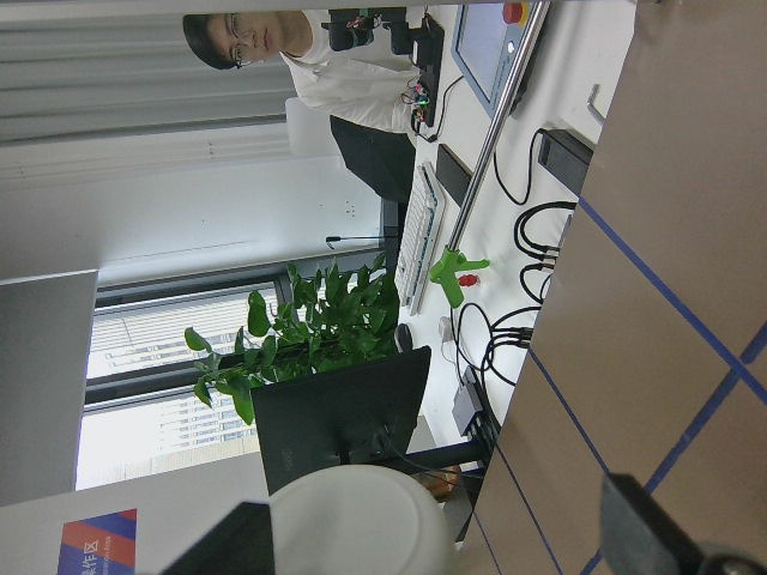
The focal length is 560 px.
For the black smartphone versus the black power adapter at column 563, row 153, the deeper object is the black smartphone.
